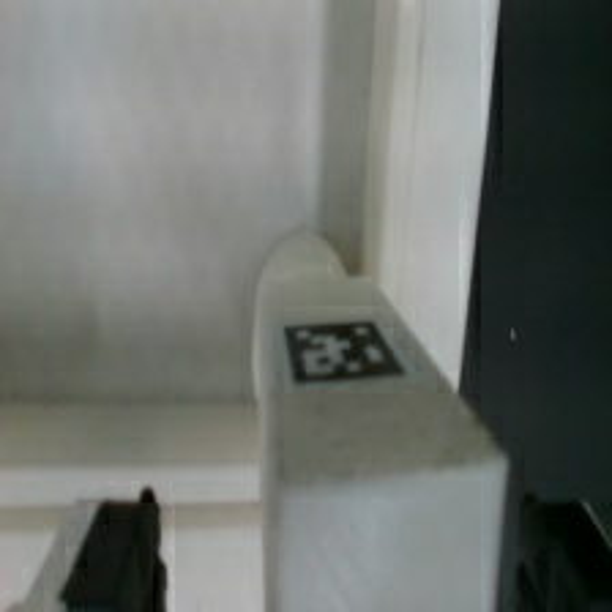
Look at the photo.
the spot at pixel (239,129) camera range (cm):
13.8
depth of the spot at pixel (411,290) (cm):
12.5
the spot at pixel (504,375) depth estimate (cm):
16.6
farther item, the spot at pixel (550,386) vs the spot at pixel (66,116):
spot at pixel (550,386)
